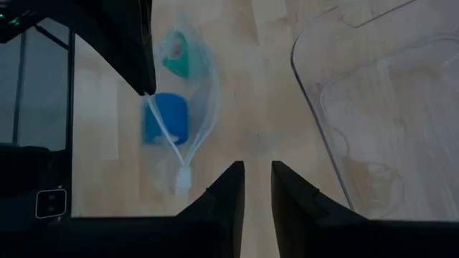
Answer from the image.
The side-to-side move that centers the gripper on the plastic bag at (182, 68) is 7.9 centimetres to the left.
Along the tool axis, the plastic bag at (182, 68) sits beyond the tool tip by 23.8 centimetres.
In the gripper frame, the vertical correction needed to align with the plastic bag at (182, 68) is 2.3 centimetres up.
